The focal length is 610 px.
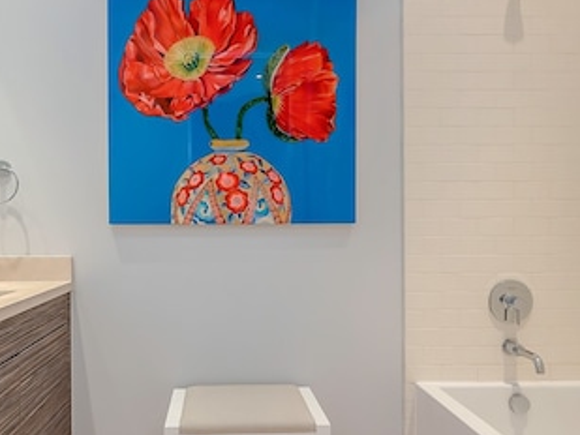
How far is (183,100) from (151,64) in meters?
0.18

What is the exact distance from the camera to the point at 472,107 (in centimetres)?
246

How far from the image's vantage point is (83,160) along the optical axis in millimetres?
2301

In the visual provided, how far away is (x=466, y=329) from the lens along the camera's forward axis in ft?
8.05

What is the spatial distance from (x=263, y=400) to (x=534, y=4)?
181cm

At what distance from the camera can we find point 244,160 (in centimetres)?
235

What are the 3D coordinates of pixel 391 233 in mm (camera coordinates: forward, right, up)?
(2436, 384, -63)

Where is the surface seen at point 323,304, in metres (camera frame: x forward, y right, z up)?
(2.41, 0.12, -0.34)

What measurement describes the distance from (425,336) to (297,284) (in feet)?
1.76

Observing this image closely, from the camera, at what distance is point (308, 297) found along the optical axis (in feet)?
7.87

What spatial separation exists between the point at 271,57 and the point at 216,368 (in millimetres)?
1213

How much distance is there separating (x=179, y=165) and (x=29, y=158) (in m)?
0.58

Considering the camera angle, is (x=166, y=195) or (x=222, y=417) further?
(x=166, y=195)

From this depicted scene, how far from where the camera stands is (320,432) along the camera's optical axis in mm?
1906

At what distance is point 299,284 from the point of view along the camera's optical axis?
2.39 metres

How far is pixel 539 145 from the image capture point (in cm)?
249

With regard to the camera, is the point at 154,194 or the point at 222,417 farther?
the point at 154,194

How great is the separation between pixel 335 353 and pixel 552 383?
2.71 ft

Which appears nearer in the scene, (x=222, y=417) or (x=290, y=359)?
(x=222, y=417)

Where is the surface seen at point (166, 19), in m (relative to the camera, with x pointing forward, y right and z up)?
(2.31, -0.48, 0.75)

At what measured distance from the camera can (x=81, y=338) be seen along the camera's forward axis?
7.55 ft
